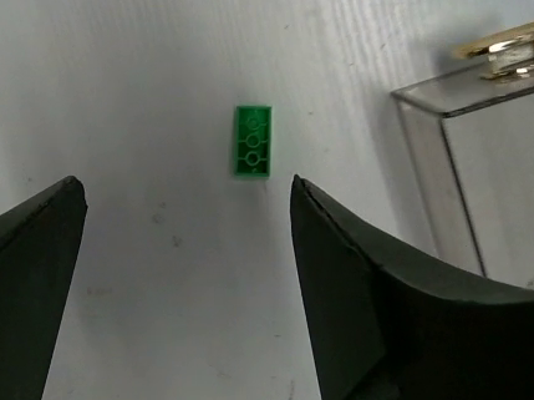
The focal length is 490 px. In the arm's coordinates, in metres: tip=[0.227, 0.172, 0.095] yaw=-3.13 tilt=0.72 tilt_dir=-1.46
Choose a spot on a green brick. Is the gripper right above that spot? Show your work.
Green brick: at (252, 120)
Spot straight below the gripper: (210, 138)
Offset right in the image: about 0.019 m
Offset up in the image: about 0.011 m
Image right, in the arm's axes = (cos(yaw), sin(yaw)) = (cos(-3.13), sin(-3.13)) = (-1.000, -0.012)
Image up, in the arm's axes = (-sin(yaw), cos(yaw)) = (0.012, -1.000)
Move = offset right * image right + offset up * image up = 0.019 * (-1.000, -0.012) + 0.011 * (0.012, -1.000) = (-0.019, -0.011) m
New position = tip + move = (0.227, 0.172) + (-0.019, -0.011) = (0.208, 0.161) m
Length of the move = sqrt((-0.019)^2 + (-0.011)^2) = 0.022 m
Lined up (within 0.02 m)? 0.022 >= 0.02, so no
